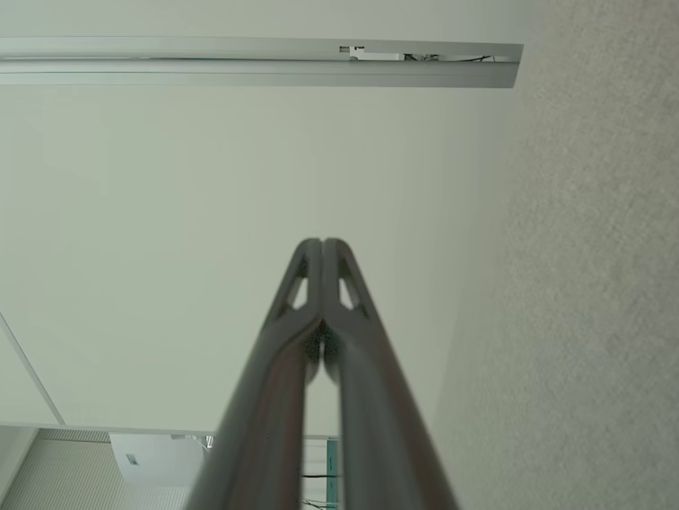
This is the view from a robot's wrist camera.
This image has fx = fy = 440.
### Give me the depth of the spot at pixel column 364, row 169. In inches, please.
It's about 30 in away.

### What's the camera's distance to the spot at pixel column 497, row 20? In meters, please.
The depth is 0.60 m.

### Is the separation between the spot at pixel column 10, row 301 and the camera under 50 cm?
No

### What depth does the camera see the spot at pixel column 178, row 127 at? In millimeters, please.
702 mm.

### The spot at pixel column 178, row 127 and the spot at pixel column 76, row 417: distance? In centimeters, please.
~97 cm

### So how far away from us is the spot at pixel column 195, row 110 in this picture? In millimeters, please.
I'd say 685 mm.

